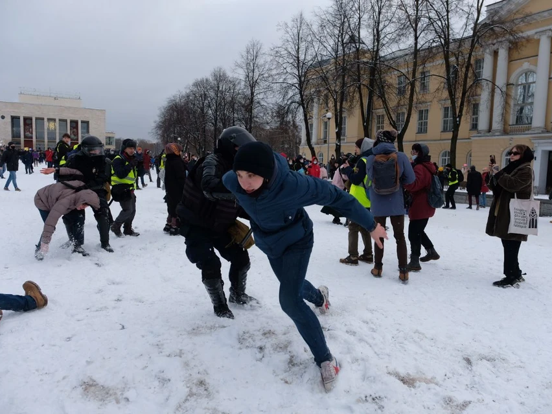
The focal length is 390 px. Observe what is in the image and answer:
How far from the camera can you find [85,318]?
3.92 m

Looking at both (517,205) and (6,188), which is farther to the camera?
(6,188)

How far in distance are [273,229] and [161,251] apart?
4407 millimetres

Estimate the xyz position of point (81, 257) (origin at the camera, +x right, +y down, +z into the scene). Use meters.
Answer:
(-2.96, 0.77, 6.01)

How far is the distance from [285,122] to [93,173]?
28190mm

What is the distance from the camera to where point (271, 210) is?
273 centimetres

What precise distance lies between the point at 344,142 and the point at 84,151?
131ft

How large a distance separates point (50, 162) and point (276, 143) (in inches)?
1298

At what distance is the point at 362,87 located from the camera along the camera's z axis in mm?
30795

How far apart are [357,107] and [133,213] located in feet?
121

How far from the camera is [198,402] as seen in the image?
107 inches

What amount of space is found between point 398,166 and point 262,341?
10.1ft

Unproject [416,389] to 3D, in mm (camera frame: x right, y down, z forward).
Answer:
(1038, 1341, 2864)

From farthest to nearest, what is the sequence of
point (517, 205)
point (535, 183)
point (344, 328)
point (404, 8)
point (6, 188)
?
point (535, 183), point (404, 8), point (6, 188), point (517, 205), point (344, 328)

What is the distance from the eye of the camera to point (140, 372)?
3.04m

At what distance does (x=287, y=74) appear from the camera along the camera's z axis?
1199 inches

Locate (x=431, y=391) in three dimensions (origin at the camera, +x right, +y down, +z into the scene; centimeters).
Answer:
(114, 135, 284)

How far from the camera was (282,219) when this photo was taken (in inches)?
109

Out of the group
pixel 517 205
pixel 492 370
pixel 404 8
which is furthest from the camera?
pixel 404 8

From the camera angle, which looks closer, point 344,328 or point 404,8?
point 344,328

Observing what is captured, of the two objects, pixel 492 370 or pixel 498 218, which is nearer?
pixel 492 370

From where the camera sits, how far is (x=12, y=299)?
3.76m

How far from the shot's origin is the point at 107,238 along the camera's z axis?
6.59m
